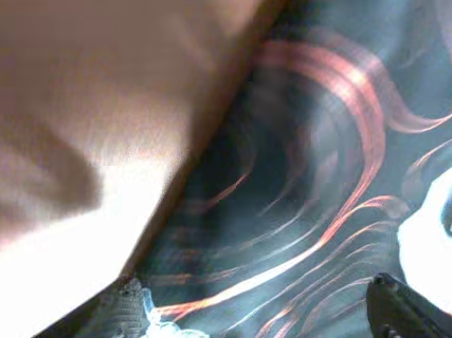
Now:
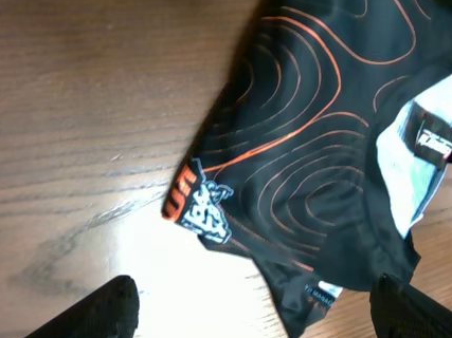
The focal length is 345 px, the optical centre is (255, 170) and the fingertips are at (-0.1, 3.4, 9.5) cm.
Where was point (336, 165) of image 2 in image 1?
[362, 277]
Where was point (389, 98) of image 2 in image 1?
[430, 166]
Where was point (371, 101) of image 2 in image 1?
[412, 174]
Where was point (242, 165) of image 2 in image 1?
[228, 304]
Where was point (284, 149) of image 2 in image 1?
[294, 275]
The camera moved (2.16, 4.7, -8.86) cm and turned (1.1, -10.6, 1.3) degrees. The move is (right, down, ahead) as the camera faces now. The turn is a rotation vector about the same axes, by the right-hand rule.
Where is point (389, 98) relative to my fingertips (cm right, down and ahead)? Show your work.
Same point in image 1: (430, 166)
Lens distortion: small
Corrected for the turn = (430, 166) rotated by (-1.1, 10.6, -1.3) degrees = (520, 167)
Parallax in x = 520 - 389 = 131 px
Pixels from centre = 520 - 255 = 265 px
Depth = (focal length * move right - pixels from centre * move ahead) / parallax = (345 * 2.16 - 265 * (-8.86)) / 131 = (745.2 - (-2347.9)) / 131 = 3093.1 / 131 = 23.6 cm
Right of the camera = (x - centre x) * depth / focal length = (389 - 255) * 23.6 / 345 = 9.2 cm
Down from the camera = (y - centre y) * depth / focal length = (98 - 170) * 23.6 / 345 = -4.9 cm
Offset = (right, down, depth) - fingertips = (9.2, -4.9, 23.6) - (-0.1, 3.4, 9.5) = (9.3, -8.3, 14.1) cm
Between the fingers? no
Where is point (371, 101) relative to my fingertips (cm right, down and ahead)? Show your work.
Same point in image 1: (412, 174)
Lens distortion: small
Corrected for the turn = (412, 174) rotated by (-1.1, 10.6, -1.3) degrees = (497, 177)
Parallax in x = 497 - 371 = 126 px
Pixels from centre = 497 - 255 = 242 px
Depth = (focal length * move right - pixels from centre * move ahead) / parallax = (345 * 2.16 - 242 * (-8.86)) / 126 = (745.2 - (-2144.12)) / 126 = 2889.32 / 126 = 22.9 cm
Right of the camera = (x - centre x) * depth / focal length = (371 - 255) * 22.9 / 345 = 7.7 cm
Down from the camera = (y - centre y) * depth / focal length = (101 - 170) * 22.9 / 345 = -4.6 cm
Offset = (right, down, depth) - fingertips = (7.7, -4.6, 22.9) - (-0.1, 3.4, 9.5) = (7.8, -8.0, 13.4) cm
Between the fingers? no
